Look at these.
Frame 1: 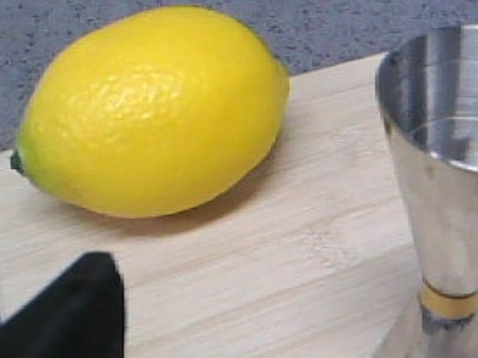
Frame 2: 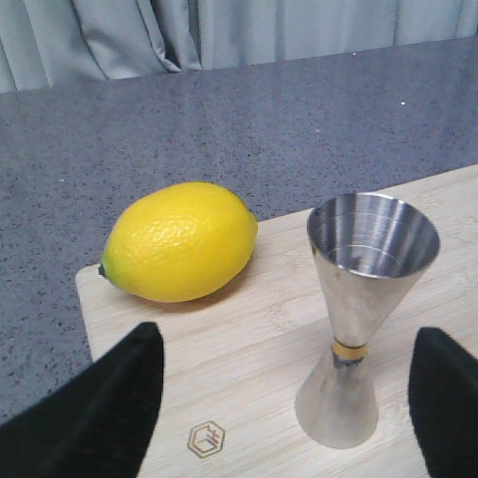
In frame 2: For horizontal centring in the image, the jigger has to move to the left.
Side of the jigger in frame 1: right.
